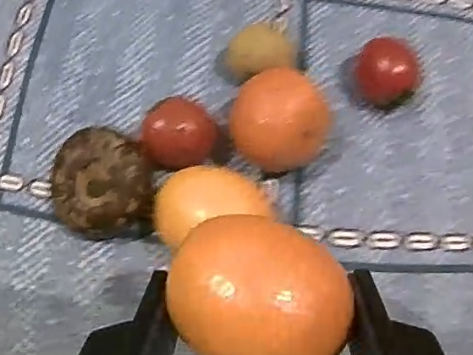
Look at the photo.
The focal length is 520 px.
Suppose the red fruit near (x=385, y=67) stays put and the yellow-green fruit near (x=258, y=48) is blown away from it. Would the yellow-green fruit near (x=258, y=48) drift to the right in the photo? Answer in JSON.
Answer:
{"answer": "no"}
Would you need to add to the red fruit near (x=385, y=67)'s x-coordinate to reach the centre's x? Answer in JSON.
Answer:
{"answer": "no"}
